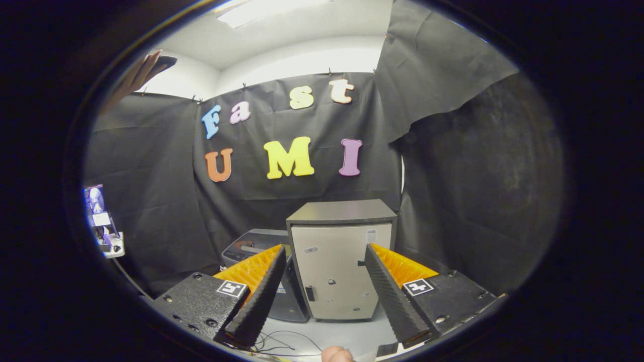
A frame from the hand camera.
Query: What depth does the camera see pixel column 250, row 100 at?
A) 84.6 centimeters B) 170.7 centimeters
Result: A) 84.6 centimeters
Query: What depth does the camera see pixel column 410, row 222 at?
A) 76.4 centimeters B) 142.1 centimeters C) 41.1 centimeters
Result: A) 76.4 centimeters
Query: What depth does the camera see pixel column 416, row 233 at?
A) 49.0 centimeters B) 70.8 centimeters
Result: B) 70.8 centimeters
Query: What depth does the camera see pixel column 411, row 210 at?
A) 77.7 centimeters B) 110.0 centimeters
Result: A) 77.7 centimeters
Query: What depth does the camera see pixel column 278, row 93 at?
A) 167.3 centimeters B) 118.8 centimeters C) 84.4 centimeters D) 59.9 centimeters
Result: C) 84.4 centimeters
Query: What depth does the camera see pixel column 277, row 89 at?
A) 152.6 centimeters B) 84.4 centimeters C) 275.8 centimeters
Result: B) 84.4 centimeters
Query: Is pixel column 234, row 184 at less than 70 centimeters from the camera?
A) Yes B) No
Result: B) No
